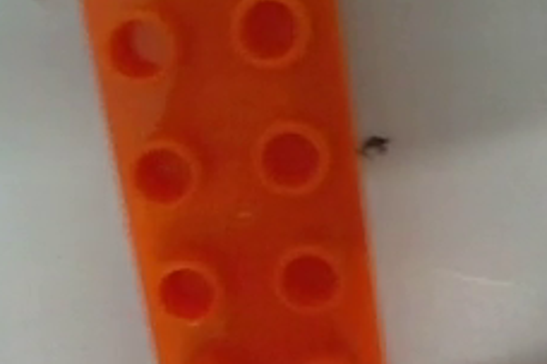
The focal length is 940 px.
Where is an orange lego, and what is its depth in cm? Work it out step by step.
Position in the image: (221, 70)
Endpoints: (128, 212), (356, 181)
Size in the image = sqrt((356 - 128)^2 + (212 - 181)^2) = 230 px
Actual size: about 3.0 cm
Depth = focal length * actual size / size in the image = 940 * 3.0 / 230 = 12.3 cm
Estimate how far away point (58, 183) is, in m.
0.14
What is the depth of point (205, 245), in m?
0.12
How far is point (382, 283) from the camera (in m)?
0.13
